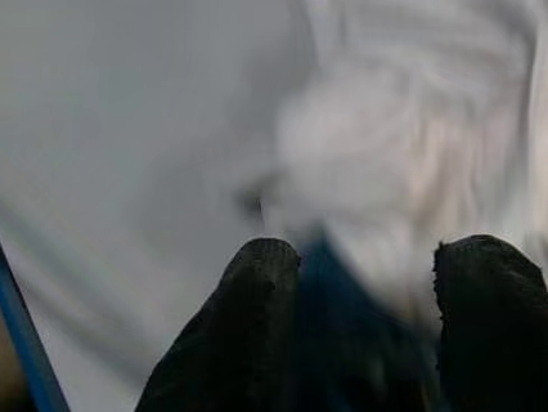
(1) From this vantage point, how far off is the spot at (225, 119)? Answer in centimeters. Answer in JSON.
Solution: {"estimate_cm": 23.1}
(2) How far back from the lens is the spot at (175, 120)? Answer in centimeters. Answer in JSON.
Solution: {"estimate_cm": 23.4}
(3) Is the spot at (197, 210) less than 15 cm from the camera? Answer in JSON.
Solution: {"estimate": false}
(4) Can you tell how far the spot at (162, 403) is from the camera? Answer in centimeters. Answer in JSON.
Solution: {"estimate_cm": 6.3}
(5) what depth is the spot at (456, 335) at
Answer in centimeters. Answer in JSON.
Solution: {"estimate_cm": 8.4}
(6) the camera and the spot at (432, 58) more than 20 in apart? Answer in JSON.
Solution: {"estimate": false}
